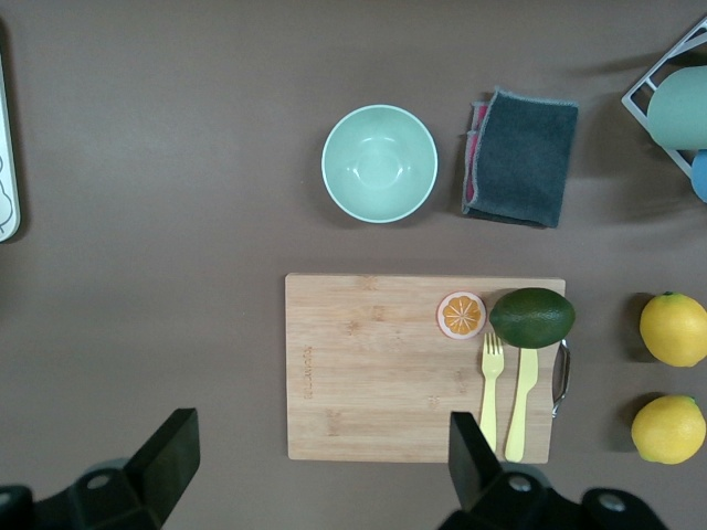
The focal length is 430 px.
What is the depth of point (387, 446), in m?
0.536
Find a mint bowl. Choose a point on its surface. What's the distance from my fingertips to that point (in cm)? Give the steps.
Where the fingertips would meet: at (328, 422), depth ~ 16.4 cm
Mint bowl: at (379, 157), depth ~ 47.9 cm
Ahead = object depth - fingertip depth = 47.9 - 16.4 = 31.5 cm
Right of the fingertips ~ 3.7 cm
Down from the fingertips ~ -18.3 cm
Total distance = sqrt(ahead**2 + right**2 + down**2) = sqrt(31.5**2 + 3.7**2 + (-18.3)**2) = 36.6 cm
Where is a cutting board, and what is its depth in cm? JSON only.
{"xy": [377, 375], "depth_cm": 52.1}
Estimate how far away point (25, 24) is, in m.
0.481
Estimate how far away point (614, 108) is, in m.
0.481
